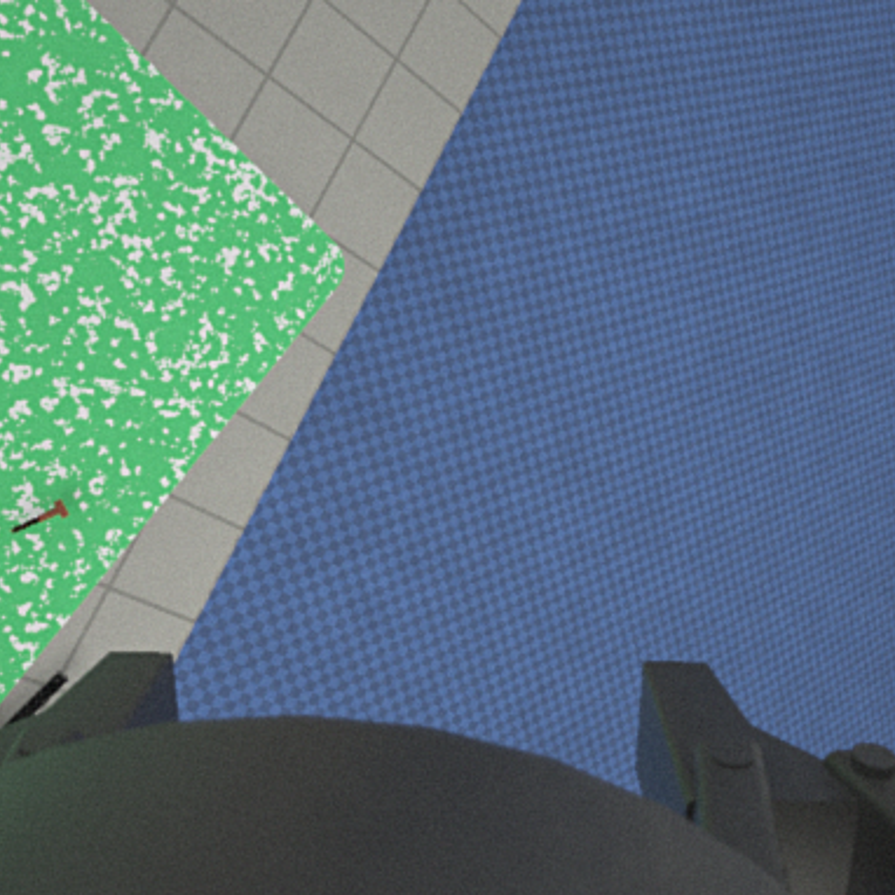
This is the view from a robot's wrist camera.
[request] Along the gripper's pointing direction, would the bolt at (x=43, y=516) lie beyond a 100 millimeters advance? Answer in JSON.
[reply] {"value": true}
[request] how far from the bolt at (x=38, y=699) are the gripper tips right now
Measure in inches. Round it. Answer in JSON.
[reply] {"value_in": 11}
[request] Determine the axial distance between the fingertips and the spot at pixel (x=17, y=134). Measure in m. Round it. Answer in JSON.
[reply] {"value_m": 0.25}
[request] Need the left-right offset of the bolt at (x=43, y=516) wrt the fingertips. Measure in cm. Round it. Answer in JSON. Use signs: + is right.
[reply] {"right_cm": -16}
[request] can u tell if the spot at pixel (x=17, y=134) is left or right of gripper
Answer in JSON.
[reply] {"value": "left"}
